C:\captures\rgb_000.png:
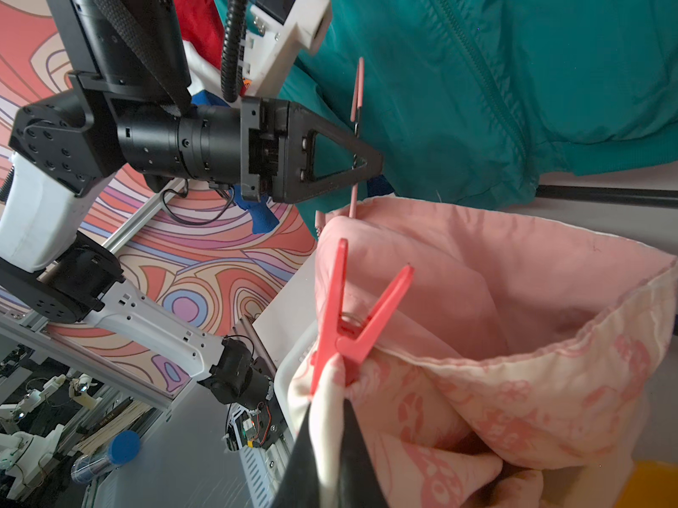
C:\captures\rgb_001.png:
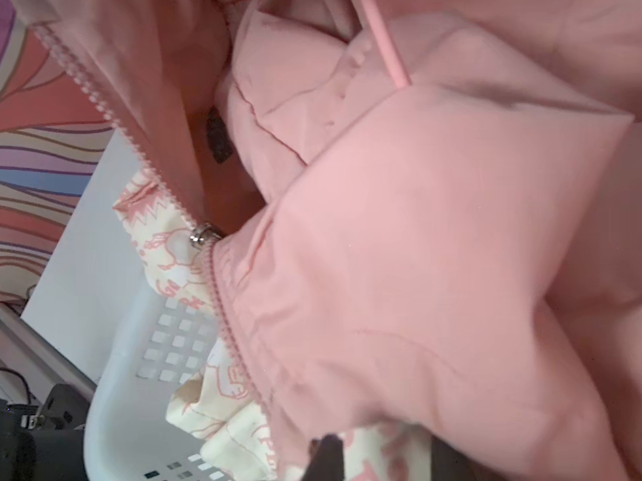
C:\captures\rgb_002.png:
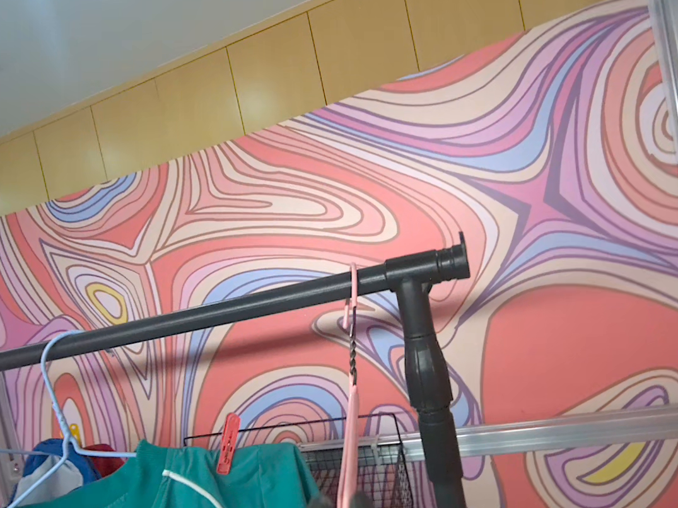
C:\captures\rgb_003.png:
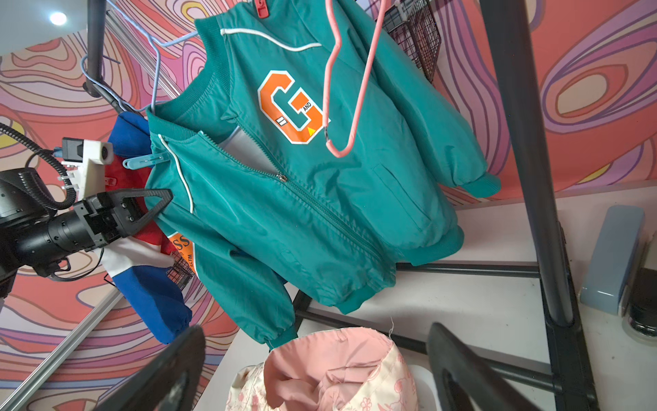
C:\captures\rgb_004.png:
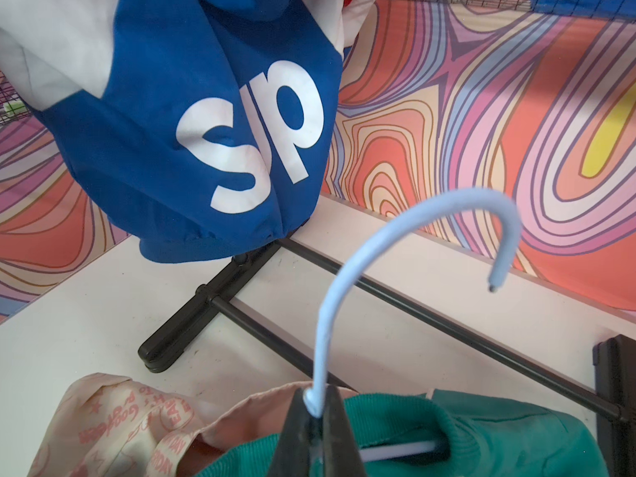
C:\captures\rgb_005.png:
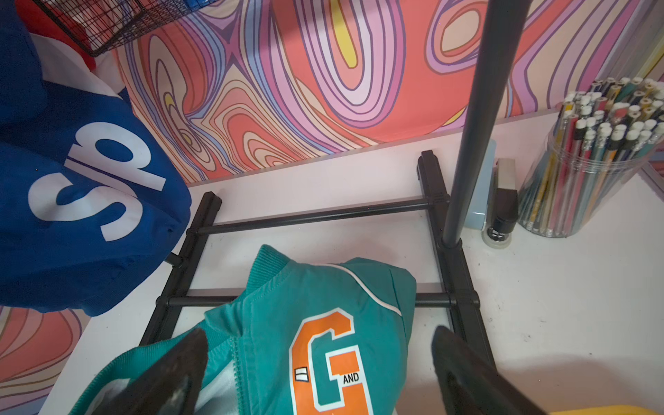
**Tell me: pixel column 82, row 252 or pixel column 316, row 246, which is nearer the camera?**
Pixel column 82, row 252

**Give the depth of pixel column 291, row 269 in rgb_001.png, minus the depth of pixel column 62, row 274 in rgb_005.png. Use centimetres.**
-18.9 centimetres

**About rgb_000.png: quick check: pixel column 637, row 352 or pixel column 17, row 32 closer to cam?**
Pixel column 637, row 352

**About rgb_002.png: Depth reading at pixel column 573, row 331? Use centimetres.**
57.2 centimetres

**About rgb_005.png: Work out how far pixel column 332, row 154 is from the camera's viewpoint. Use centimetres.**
64.2 centimetres

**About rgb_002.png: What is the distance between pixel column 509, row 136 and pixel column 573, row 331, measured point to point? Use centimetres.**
26.5 centimetres

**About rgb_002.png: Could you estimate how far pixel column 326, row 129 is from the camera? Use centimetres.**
67.0 centimetres

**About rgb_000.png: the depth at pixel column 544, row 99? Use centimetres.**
30.9 centimetres

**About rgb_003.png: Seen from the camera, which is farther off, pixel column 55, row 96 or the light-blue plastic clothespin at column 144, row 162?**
Pixel column 55, row 96

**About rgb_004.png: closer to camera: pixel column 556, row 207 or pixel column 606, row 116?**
Pixel column 606, row 116

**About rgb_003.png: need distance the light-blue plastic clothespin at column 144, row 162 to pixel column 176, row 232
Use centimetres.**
11.9 centimetres

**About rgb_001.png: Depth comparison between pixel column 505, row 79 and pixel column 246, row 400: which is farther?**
Pixel column 246, row 400

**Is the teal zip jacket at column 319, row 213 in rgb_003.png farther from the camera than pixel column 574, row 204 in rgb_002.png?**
Nope

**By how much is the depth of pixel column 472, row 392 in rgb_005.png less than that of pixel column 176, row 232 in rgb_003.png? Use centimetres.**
33.1 centimetres

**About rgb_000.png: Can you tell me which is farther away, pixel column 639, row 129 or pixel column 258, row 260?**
Pixel column 258, row 260

